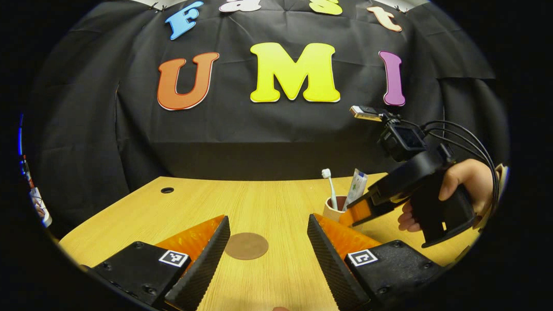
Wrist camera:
Compare pixel [181, 258] with pixel [395, 100]: which one is closer to the camera?

Between pixel [181, 258] and pixel [395, 100], the lens is nearest to pixel [181, 258].

Please tell me the depth of pixel [307, 95] as seen from the camera. In centimetres, please. No need to be exact.

The range from the camera to pixel [307, 95] is 58 centimetres.

What depth would a depth sensor at the camera report for pixel [387, 100] (centimetres)? No need to be exact.

The depth of pixel [387, 100] is 55 centimetres.

What is the true 3D distance from pixel [387, 100] to pixel [181, 258] (centimetres)? No need to be exact.

A straight line from pixel [387, 100] to pixel [181, 258] would be 78 centimetres long.

